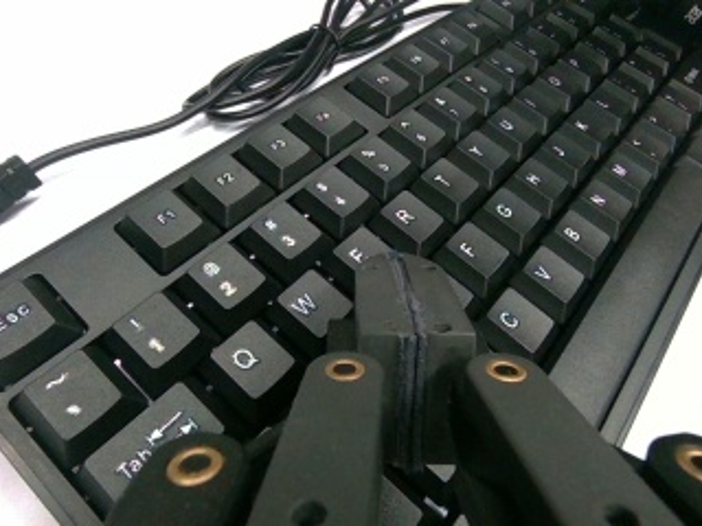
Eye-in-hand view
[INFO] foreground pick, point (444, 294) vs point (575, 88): point (444, 294)
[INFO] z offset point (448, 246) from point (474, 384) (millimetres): 58
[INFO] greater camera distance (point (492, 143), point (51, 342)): point (492, 143)
